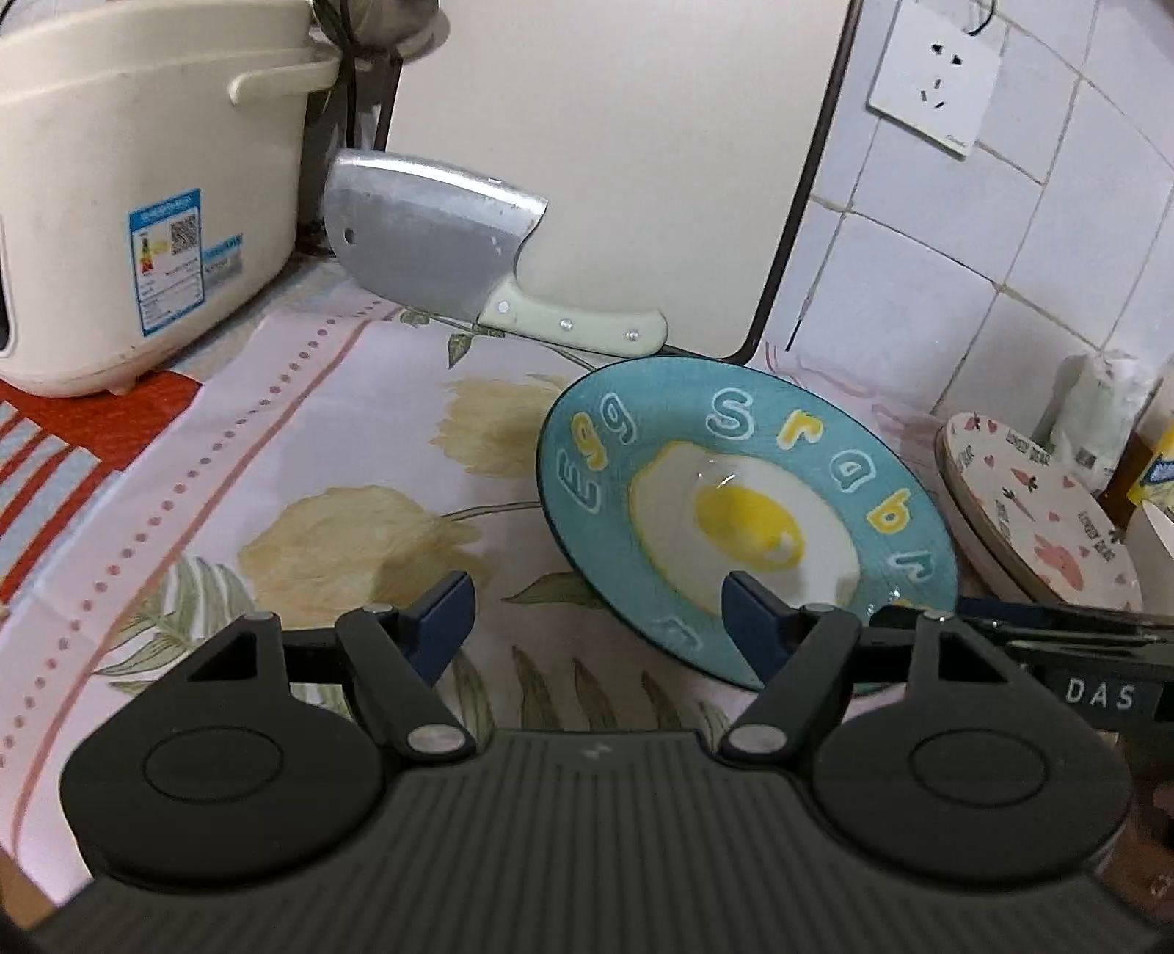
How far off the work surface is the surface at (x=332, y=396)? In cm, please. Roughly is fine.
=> Its height is 0 cm.
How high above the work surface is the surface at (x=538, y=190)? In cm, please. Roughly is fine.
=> Its height is 8 cm.
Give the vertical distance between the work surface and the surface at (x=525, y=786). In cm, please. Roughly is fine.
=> Its height is 11 cm.
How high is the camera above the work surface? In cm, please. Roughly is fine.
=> The camera is at 17 cm.
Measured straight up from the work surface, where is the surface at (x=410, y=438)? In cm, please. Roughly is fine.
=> Its height is 0 cm.
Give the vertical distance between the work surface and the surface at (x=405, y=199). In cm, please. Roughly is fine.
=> Its height is 6 cm.
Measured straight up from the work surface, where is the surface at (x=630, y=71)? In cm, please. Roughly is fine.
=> Its height is 17 cm.
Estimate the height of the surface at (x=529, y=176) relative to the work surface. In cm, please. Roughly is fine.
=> Its height is 9 cm.
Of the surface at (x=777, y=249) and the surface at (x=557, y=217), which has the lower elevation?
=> It's the surface at (x=557, y=217).
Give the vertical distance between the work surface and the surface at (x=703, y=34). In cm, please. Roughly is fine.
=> It's 20 cm up.
